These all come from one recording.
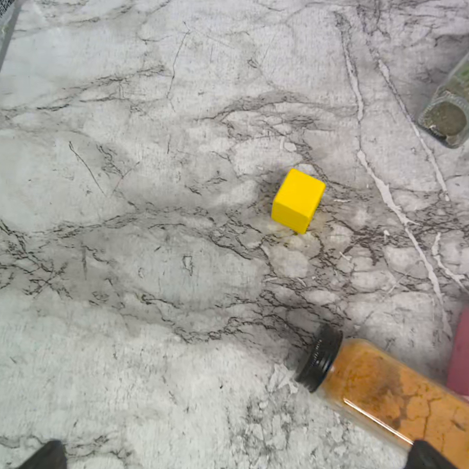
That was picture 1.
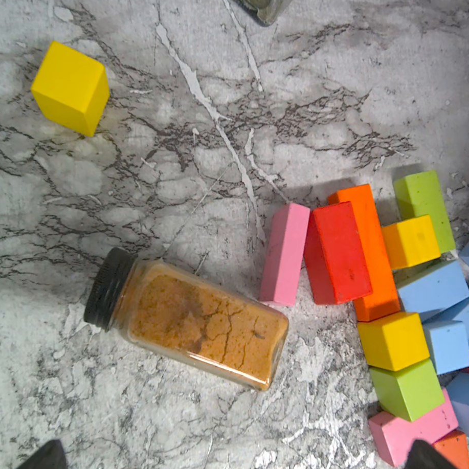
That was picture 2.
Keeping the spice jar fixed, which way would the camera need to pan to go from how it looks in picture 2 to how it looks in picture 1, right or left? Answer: Left
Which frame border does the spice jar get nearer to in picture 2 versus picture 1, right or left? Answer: Left
